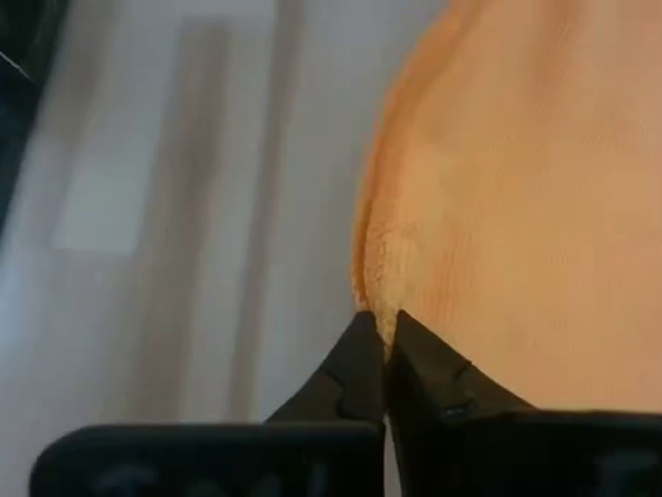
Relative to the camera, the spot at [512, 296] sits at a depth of 15.2cm.
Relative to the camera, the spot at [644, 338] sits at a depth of 14.8cm.
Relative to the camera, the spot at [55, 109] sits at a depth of 19.4cm.
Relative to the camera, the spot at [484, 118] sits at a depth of 16.9cm.
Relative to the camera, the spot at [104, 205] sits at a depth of 17.9cm.
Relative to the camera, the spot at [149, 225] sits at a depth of 17.5cm.
